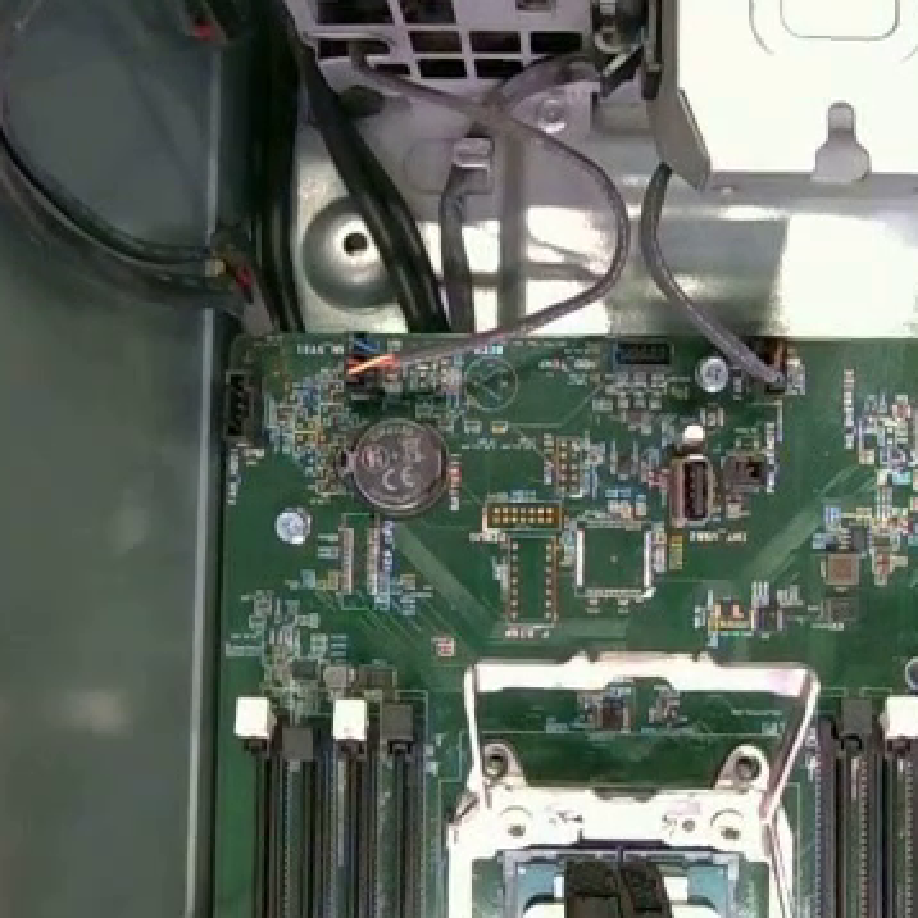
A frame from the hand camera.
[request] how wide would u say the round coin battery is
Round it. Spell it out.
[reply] One inch
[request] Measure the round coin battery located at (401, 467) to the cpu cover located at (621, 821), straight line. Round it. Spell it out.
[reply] Four inches
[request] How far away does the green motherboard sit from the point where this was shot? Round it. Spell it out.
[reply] Nine inches
